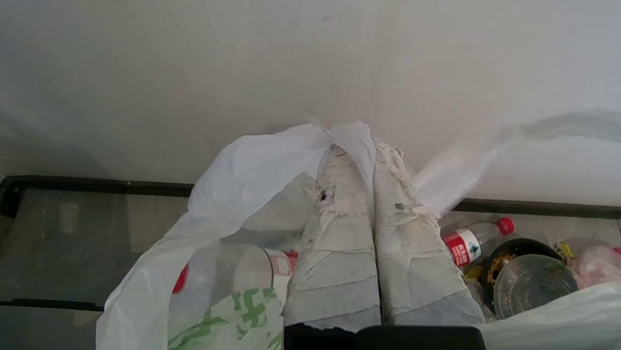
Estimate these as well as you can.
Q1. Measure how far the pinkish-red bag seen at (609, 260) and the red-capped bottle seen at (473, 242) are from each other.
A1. ~27.4 centimeters

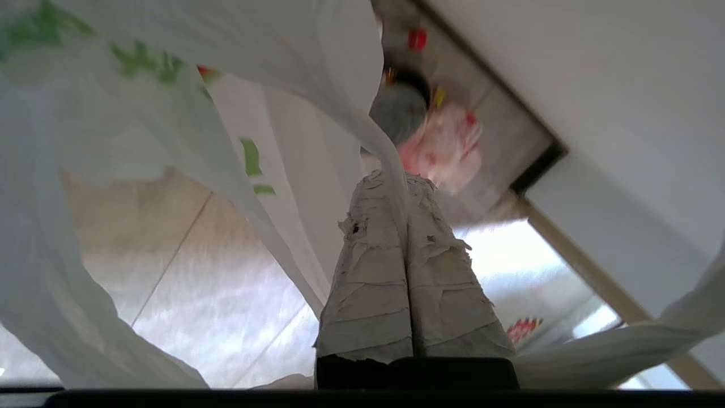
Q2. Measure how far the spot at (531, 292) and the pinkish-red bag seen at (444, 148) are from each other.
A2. ~109.8 centimeters

